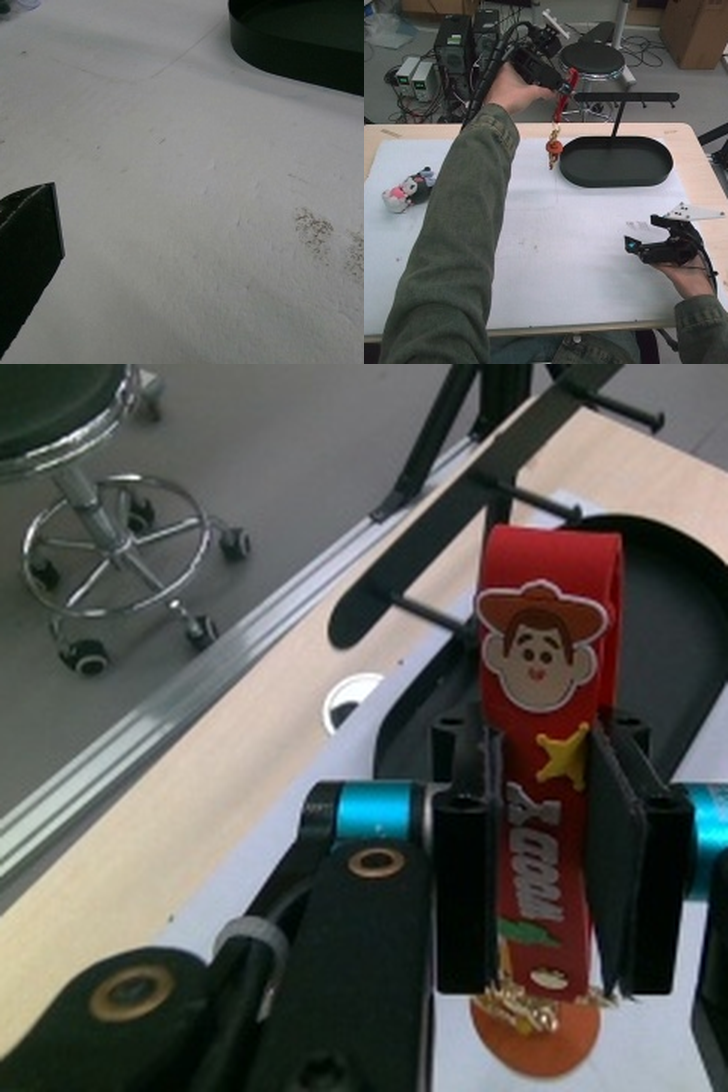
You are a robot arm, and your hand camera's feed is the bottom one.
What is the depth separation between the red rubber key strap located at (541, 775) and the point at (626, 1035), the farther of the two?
20.8 cm
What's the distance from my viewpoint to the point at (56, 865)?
41.6 cm
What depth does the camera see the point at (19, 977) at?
38.8 cm
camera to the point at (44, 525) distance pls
131.9 cm
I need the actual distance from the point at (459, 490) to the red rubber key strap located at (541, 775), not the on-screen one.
16.5 cm
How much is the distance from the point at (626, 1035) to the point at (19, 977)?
32.4 cm
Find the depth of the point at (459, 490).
24.0 cm
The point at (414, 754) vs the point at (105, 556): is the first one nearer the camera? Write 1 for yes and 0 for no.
1
